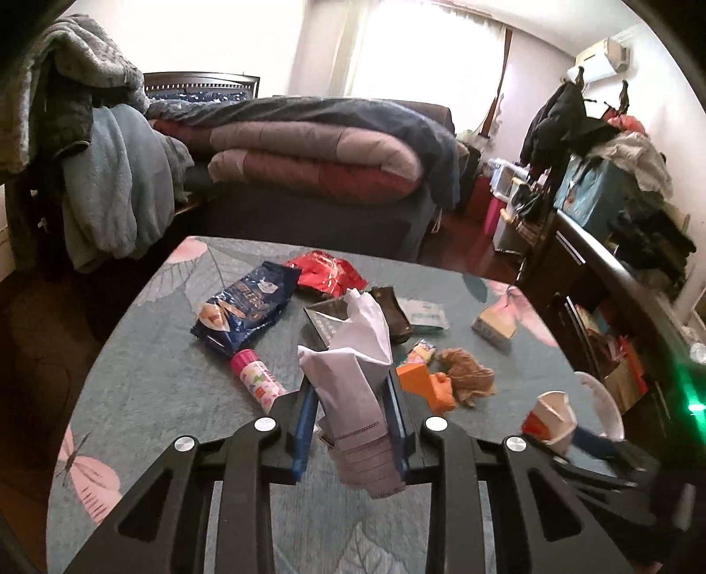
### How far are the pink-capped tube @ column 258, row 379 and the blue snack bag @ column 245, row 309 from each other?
It's about 90 millimetres.

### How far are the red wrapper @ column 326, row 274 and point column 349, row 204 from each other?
It's about 311 millimetres.

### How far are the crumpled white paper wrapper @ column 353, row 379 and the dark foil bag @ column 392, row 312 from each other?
It's about 163 millimetres.

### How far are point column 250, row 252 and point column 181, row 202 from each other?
It's about 457 millimetres.

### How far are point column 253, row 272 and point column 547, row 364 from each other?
It's about 393 millimetres.

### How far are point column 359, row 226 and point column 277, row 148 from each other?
It's about 277 millimetres.

